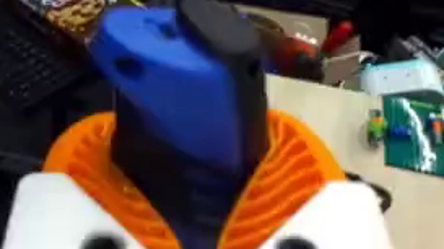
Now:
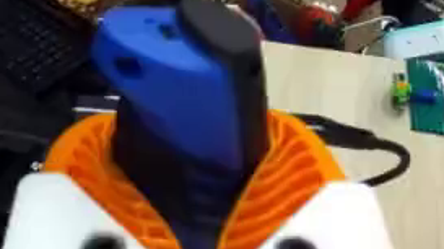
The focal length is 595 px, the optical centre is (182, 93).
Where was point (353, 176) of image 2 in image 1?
hidden
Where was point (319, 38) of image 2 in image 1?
[300, 70]
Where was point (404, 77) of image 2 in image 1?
[379, 113]
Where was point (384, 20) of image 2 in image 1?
[362, 55]
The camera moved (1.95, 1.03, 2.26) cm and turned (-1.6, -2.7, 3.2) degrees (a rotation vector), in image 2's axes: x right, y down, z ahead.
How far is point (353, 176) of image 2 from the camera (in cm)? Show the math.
Match in image 1: hidden, so can't triangulate
Depth by eye ≈ 68.9 cm
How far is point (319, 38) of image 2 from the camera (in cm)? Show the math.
Match in image 1: (300, 70)
Lens distortion: small
With the camera's turn undone = (300, 70) rotated by (1.6, 2.7, -3.2) degrees = (328, 46)
Shift in x = 328 - 319 = 9 px, too small to triangulate
Depth by eye ≈ 109.3 cm
